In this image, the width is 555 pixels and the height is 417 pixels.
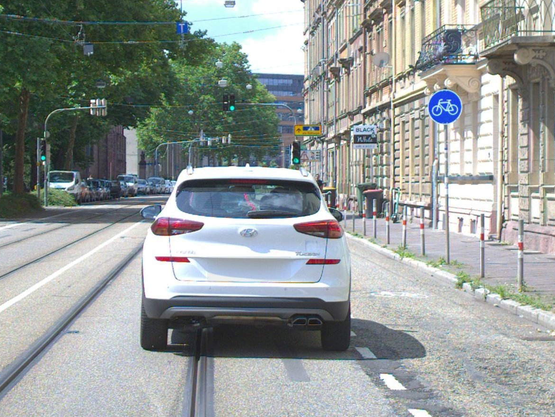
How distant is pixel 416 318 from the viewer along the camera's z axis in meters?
18.3

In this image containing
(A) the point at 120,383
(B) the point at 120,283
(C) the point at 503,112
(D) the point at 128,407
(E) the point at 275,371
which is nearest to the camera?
(D) the point at 128,407

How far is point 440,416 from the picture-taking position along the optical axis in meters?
10.8

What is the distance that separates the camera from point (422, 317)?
725 inches

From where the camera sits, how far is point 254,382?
40.1 feet

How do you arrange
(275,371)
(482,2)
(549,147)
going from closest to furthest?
(275,371), (549,147), (482,2)

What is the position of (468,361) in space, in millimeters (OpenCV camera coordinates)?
(1636, 1306, 13973)

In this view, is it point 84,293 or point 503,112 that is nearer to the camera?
point 84,293

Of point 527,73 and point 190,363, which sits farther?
point 527,73

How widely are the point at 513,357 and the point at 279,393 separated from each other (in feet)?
11.3

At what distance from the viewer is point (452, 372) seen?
13.2 m

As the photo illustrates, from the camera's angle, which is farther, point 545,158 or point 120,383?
point 545,158

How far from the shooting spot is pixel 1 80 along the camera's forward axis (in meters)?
54.4

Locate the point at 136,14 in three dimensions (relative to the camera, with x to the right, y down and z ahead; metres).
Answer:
(-5.34, -7.32, 61.43)

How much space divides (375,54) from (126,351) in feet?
191

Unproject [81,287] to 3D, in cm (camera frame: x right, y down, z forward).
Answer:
(-267, 107, 2207)

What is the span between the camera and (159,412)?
10.7 m

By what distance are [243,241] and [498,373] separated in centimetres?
234

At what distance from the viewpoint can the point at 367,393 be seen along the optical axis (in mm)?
11825

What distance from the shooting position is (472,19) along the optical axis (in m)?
42.9

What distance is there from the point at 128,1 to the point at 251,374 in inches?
1944

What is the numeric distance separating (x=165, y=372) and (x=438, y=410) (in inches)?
106

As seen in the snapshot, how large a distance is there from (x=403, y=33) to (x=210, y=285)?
47410 mm
